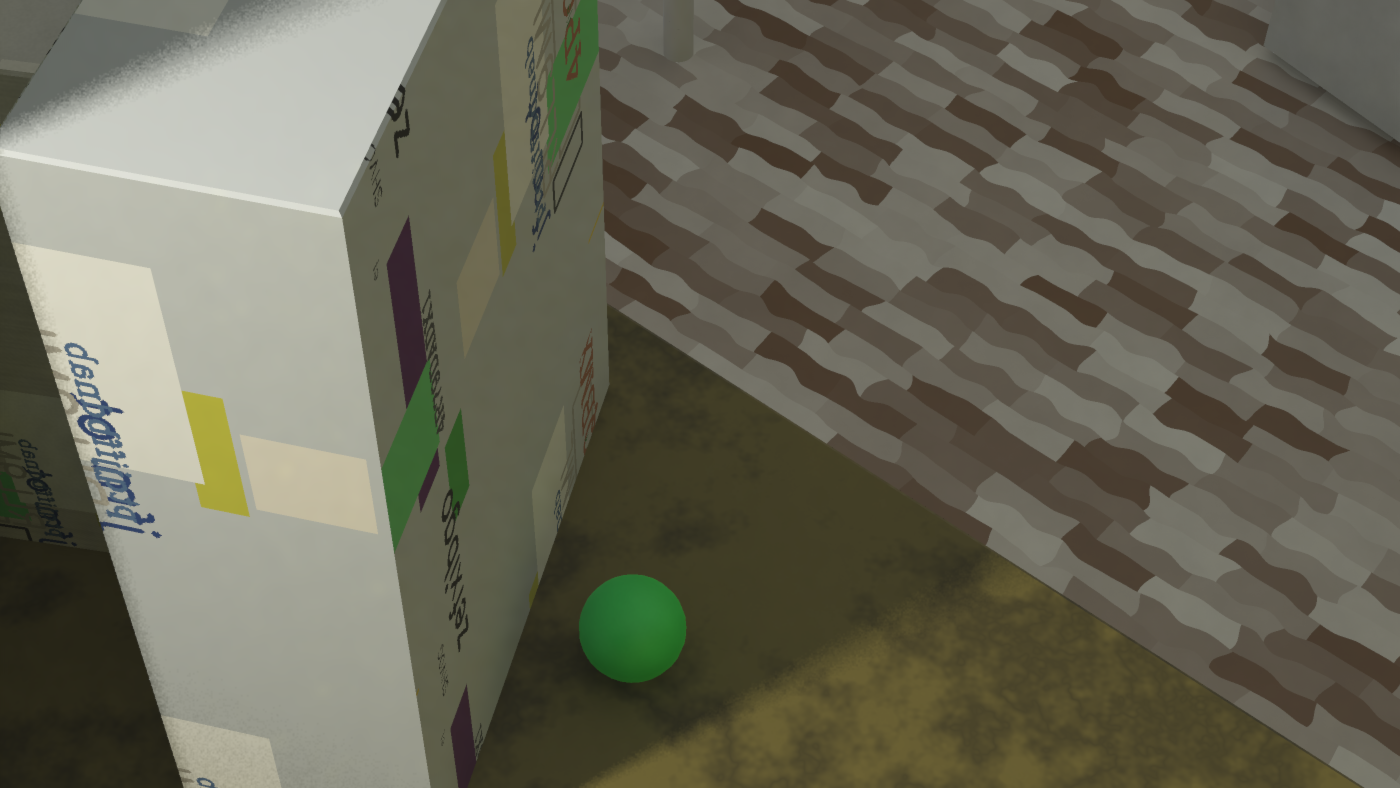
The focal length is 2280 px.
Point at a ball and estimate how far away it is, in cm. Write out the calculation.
Pixel: (632, 628)
Endpoints: (632, 574), (632, 682)
Span in pixels = 682 - 574 = 108 px
Actual span ≈ 2.7 cm
Depth = focal length · actual span / span in pixels = 2280 · 2.7 / 108 = 57.0 cm
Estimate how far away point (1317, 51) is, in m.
2.06
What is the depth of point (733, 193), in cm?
199.2
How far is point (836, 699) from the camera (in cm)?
58.5
